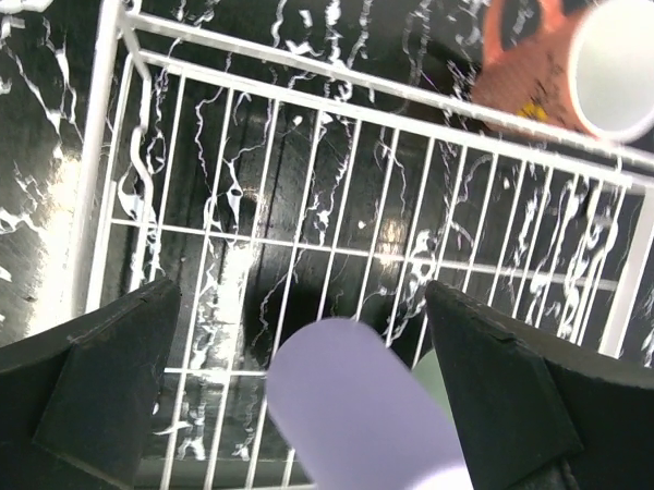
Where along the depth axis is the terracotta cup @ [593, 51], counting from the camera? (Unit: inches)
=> About 10.4 inches
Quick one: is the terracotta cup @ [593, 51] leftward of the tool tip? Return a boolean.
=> False
